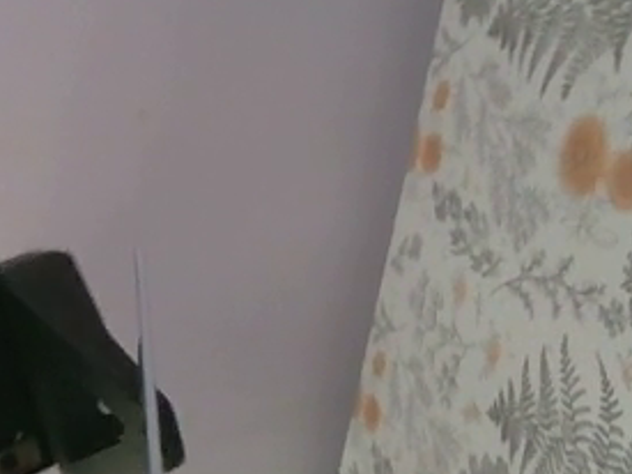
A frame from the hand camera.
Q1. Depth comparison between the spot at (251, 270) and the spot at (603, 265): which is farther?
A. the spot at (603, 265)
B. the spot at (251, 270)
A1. B. the spot at (251, 270)

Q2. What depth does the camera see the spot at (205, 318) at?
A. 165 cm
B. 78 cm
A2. B. 78 cm

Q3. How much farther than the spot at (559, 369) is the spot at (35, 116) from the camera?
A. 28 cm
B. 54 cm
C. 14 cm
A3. C. 14 cm

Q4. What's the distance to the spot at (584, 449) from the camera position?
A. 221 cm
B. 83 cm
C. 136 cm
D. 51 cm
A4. D. 51 cm

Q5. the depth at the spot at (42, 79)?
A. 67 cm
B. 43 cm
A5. A. 67 cm

